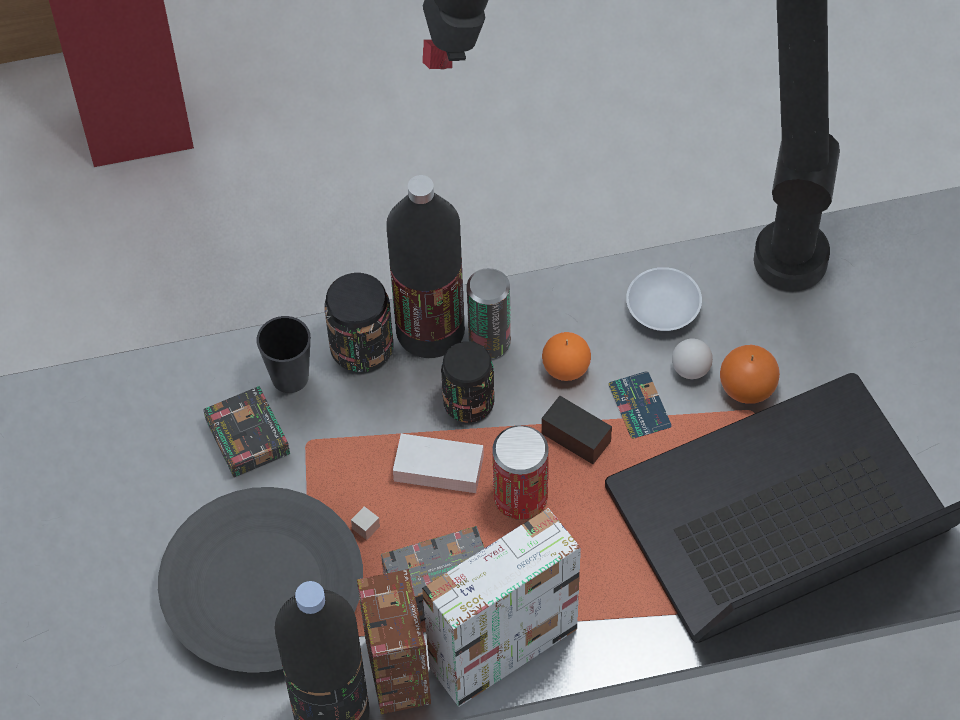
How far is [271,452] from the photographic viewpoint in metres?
2.818

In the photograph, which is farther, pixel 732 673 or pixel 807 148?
pixel 732 673

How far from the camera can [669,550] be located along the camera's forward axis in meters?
2.749

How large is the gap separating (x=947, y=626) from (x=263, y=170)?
4.737 ft

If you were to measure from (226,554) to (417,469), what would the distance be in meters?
0.251

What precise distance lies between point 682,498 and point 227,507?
0.550m

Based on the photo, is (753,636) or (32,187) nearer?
(753,636)

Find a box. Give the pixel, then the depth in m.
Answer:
(502, 606), 2.516 m

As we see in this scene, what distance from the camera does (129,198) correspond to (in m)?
4.100

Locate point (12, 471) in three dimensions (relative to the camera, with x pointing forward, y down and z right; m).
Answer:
(2.837, 0.137, -0.576)

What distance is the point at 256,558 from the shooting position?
108.74 inches

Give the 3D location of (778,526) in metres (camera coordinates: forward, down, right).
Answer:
(2.762, 0.200, 0.358)

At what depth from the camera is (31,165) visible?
4.142 m

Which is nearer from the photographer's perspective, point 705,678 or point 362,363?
point 362,363

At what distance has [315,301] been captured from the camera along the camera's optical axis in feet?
13.053

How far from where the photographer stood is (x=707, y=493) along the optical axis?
2.788 metres

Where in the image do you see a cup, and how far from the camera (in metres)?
(285, 352), 2.892 metres

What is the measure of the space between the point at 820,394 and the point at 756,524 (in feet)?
0.662

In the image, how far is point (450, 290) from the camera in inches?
110.20
